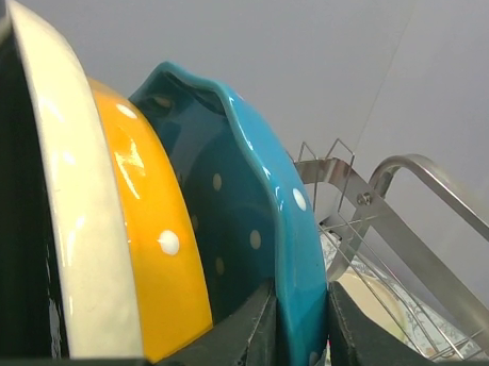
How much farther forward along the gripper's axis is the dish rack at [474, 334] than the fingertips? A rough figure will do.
About 6 cm.
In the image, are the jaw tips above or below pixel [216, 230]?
Below.
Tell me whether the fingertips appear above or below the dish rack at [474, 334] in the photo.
Above.
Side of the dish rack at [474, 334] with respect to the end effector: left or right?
Right.
